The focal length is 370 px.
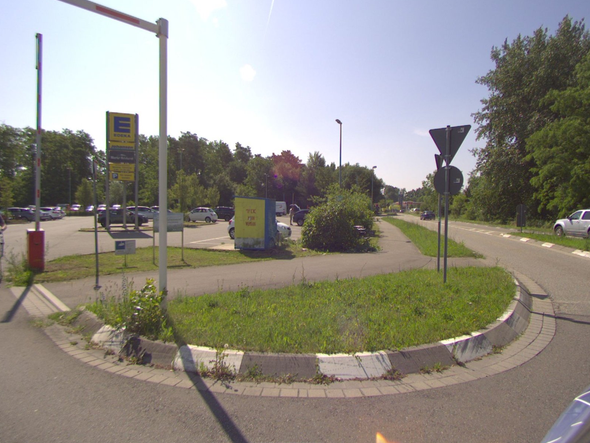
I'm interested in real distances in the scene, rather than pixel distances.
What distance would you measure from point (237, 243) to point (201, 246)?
2632 millimetres

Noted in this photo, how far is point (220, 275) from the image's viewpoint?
9.34m

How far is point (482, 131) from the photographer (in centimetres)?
4334

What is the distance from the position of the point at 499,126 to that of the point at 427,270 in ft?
139

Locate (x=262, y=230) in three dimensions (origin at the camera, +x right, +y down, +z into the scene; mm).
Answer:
(-1322, 365, 14827)

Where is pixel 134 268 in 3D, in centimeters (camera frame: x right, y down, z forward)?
(-453, 128, 1034)

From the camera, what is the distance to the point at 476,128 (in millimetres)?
44262

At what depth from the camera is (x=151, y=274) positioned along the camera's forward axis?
9525 mm

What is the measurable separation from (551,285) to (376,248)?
9.45 metres

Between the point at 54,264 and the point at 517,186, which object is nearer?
the point at 54,264

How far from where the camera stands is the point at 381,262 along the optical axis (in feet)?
39.8

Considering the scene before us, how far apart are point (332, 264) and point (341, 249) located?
521 centimetres

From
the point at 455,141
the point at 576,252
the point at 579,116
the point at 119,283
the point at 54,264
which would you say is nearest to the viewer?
the point at 455,141

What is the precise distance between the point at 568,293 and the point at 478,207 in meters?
41.4

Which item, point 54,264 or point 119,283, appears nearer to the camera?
point 119,283

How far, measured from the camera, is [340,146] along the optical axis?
27.1 metres

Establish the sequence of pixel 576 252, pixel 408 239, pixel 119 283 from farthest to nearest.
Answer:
pixel 408 239 > pixel 576 252 > pixel 119 283

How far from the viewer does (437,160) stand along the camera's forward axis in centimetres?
908

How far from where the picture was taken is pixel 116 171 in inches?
1054

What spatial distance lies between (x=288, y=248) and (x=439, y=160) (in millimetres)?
8721

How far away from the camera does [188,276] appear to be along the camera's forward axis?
9267 mm

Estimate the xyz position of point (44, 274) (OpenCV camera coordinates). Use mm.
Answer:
(-6229, 1265, 9095)
